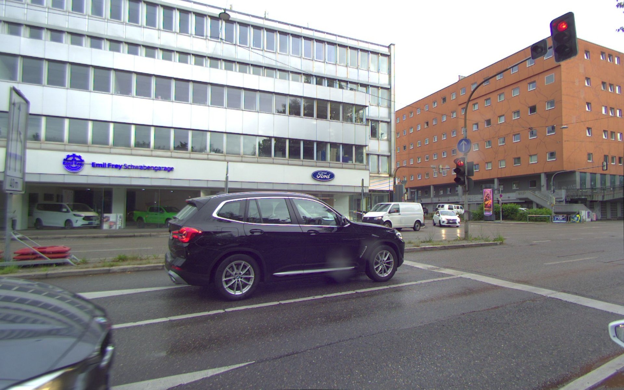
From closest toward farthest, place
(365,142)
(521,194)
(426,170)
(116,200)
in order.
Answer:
(116,200) → (365,142) → (521,194) → (426,170)

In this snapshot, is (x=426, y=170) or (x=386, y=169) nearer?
(x=386, y=169)

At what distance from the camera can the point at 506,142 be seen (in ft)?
187

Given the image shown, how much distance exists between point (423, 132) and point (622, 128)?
35.9 metres

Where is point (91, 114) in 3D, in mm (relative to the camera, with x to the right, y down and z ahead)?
(-14776, -5259, 21208)

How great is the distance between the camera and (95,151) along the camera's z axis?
21.2 m

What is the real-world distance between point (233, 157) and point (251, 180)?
2.16m

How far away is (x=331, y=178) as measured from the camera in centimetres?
2752

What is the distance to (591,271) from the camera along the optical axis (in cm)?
708

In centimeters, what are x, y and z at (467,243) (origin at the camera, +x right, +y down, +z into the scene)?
(572, 168, 1197)

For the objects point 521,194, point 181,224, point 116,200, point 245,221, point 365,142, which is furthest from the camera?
point 521,194

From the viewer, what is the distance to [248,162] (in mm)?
24921

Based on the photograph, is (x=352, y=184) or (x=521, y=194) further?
(x=521, y=194)

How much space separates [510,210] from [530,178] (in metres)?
17.3

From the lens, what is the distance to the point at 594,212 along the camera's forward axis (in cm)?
5202

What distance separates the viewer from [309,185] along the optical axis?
26889 mm

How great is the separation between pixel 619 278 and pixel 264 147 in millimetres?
29249

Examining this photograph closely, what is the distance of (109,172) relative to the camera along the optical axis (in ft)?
70.3

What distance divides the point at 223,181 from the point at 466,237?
17.5 m

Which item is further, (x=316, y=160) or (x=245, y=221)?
(x=316, y=160)

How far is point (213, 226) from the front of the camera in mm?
4853

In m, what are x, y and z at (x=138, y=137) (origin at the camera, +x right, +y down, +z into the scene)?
(-15.59, -5.13, 28.40)

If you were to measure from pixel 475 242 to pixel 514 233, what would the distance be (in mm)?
6264
